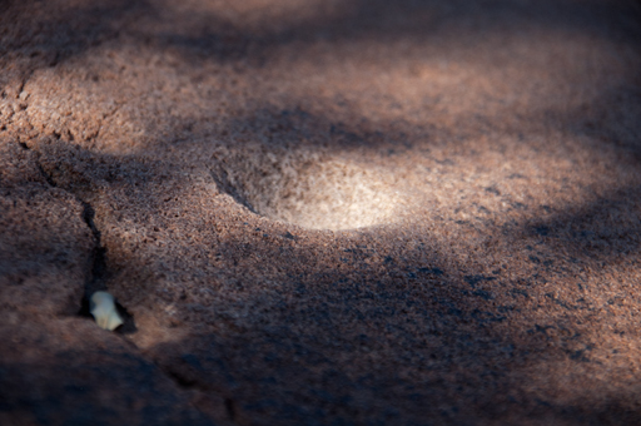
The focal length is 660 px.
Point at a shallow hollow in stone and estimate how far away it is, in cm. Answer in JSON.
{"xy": [308, 188], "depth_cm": 23.7}
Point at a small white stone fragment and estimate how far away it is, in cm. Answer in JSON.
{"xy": [105, 311], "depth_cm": 17.2}
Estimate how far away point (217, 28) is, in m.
0.299
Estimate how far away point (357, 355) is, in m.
0.171
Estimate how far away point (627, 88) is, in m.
0.309
